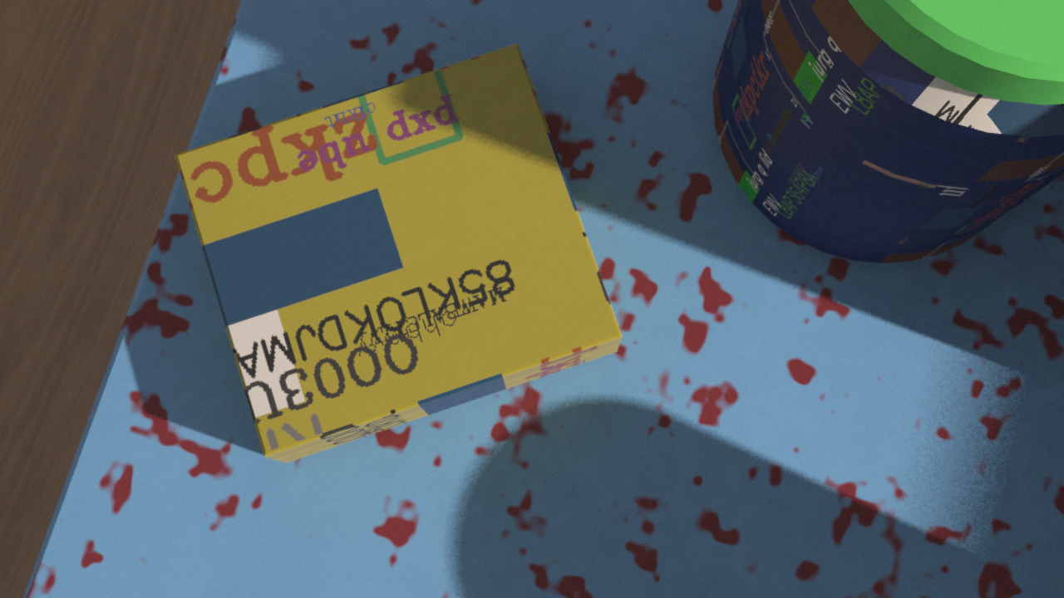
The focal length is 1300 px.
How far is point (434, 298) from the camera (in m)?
0.308
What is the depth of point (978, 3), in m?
0.210
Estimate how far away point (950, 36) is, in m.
0.209
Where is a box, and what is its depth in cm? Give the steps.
Location: (396, 254)
Edges: (221, 311), (572, 197)
Size in the image = √((572 - 221)² + (311 - 197)²) = 369 px
Actual size ≈ 8.8 cm
Depth = focal length × actual size / size in the image = 1300 × 8.8 / 369 = 31.0 cm
